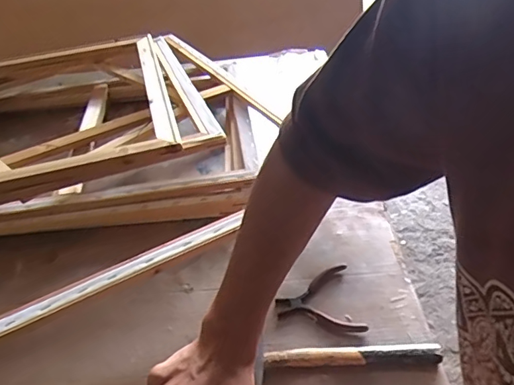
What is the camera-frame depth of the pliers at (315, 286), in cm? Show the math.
Edge pixels: (275, 299), (368, 328)
Real size across the line of sight ~ 12.1 cm
Size in the image = sqrt((368 - 275)**2 + (328 - 299)**2) = 97 px
Focal length ~ 480 px
Depth = focal length * real size / size in the image = 480 * 12.1 / 97 = 59.9 cm
